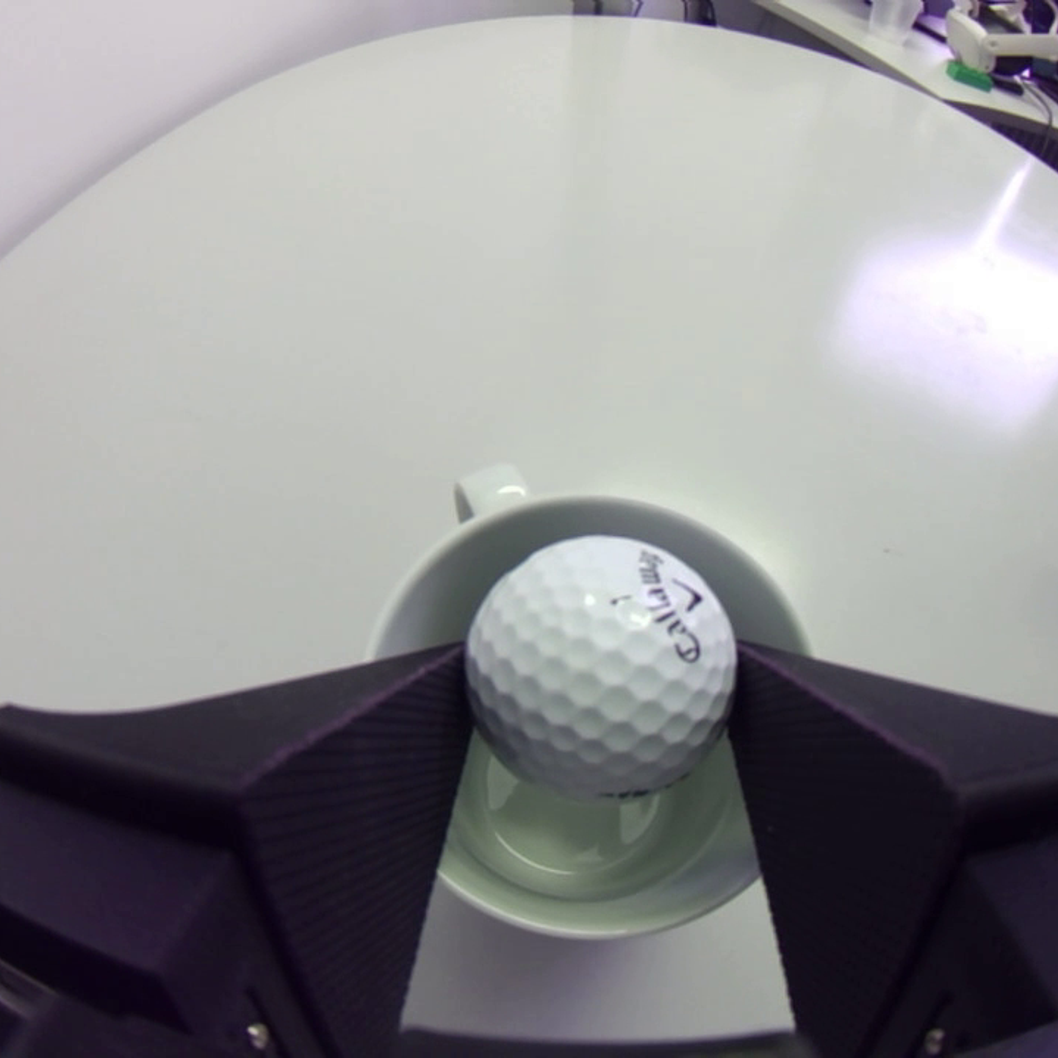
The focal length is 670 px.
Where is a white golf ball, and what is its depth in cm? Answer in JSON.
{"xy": [601, 641], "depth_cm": 10.8}
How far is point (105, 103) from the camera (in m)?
0.363
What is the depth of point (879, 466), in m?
0.274
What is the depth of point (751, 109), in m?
0.494
